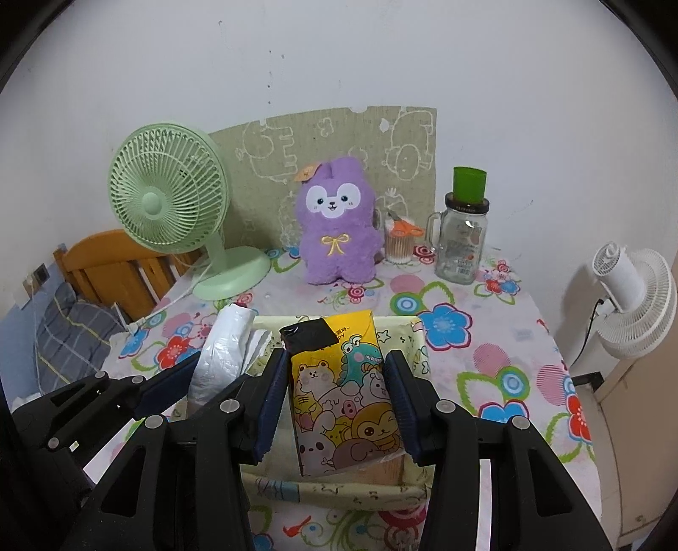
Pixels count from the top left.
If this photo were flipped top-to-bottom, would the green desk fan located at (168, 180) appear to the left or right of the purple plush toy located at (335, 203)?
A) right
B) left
B
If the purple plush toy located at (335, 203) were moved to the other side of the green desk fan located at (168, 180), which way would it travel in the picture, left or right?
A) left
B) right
A
